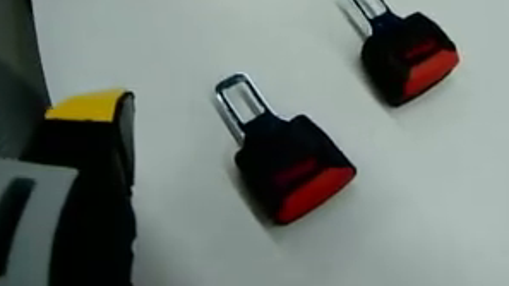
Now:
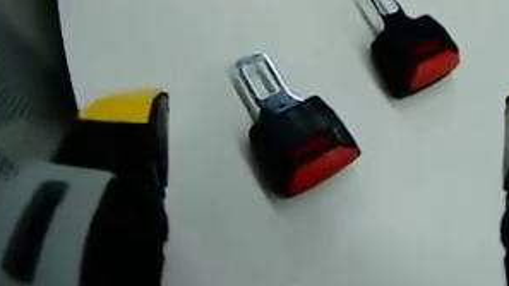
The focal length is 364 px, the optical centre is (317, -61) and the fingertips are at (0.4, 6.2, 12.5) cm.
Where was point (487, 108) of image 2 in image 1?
[493, 108]
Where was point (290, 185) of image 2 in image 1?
[283, 212]
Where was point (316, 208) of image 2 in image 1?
[313, 233]
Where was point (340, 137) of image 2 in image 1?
[332, 158]
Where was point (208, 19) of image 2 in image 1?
[185, 42]
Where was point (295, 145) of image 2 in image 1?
[285, 169]
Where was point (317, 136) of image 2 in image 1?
[308, 157]
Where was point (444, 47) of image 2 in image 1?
[440, 46]
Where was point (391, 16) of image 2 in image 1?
[379, 18]
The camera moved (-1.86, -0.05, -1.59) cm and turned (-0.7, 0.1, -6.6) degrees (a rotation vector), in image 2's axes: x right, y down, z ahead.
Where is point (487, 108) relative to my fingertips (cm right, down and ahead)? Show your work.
Match in image 1: (493, 108)
Lens distortion: too large to triangulate
Estimated depth ≈ 22.6 cm
Right of the camera ≈ 12.5 cm
Down from the camera ≈ 12.5 cm
From the fingertips = (right, down, depth) − fingertips = (12.5, 12.5, 22.6) − (0.4, 6.2, 12.5) = (12.1, 6.3, 10.1) cm
Is that point where the fingertips would close? no
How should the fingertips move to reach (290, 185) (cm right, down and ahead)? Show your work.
Match in image 1: (283, 212)
Lens distortion: too large to triangulate
Estimated depth ≈ 15.8 cm
Right of the camera ≈ -1.4 cm
Down from the camera ≈ 12.9 cm
From the fingertips = (right, down, depth) − fingertips = (-1.4, 12.9, 15.8) − (0.4, 6.2, 12.5) = (-1.8, 6.7, 3.3) cm
Is that point where the fingertips would close? no
